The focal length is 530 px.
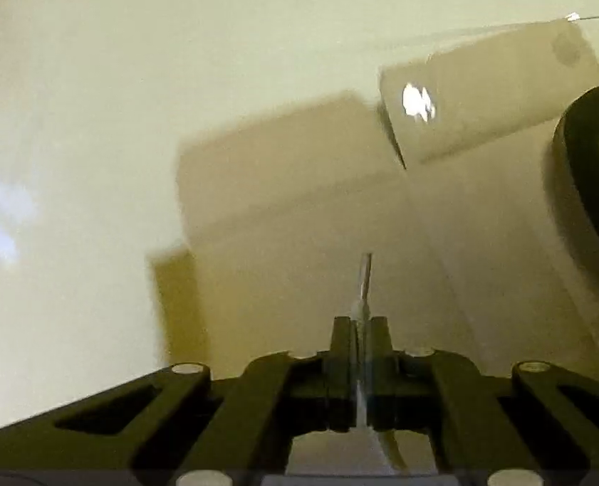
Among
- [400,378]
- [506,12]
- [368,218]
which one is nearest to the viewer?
[400,378]

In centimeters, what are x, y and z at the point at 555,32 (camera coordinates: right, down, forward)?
(16.1, -13.3, 29.0)

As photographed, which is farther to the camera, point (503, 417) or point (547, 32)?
point (547, 32)

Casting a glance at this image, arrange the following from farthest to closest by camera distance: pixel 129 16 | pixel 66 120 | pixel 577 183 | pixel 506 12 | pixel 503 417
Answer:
1. pixel 129 16
2. pixel 66 120
3. pixel 506 12
4. pixel 577 183
5. pixel 503 417

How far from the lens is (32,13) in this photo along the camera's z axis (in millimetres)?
529

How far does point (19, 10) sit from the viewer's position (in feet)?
1.792

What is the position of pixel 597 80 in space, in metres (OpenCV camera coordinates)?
(0.184, -0.100, 0.281)

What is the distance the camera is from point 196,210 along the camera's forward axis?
29.9 cm

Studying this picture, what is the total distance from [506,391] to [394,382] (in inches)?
0.94

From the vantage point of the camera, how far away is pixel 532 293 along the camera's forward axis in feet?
0.766

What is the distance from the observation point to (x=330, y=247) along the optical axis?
27.2cm

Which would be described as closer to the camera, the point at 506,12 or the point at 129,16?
the point at 506,12

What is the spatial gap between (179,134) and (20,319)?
162mm

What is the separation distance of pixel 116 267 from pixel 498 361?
8.53 inches

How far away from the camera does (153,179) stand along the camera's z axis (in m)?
0.333

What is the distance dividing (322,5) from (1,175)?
293 millimetres

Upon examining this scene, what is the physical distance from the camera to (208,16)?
1.377 ft

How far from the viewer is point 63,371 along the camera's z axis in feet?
0.903

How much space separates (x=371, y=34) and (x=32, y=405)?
1.088ft

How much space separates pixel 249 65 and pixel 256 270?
6.76 inches

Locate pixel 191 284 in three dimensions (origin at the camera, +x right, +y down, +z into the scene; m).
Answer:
(-0.057, 0.022, 0.277)

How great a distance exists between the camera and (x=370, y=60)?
345 millimetres

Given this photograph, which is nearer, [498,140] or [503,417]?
[503,417]
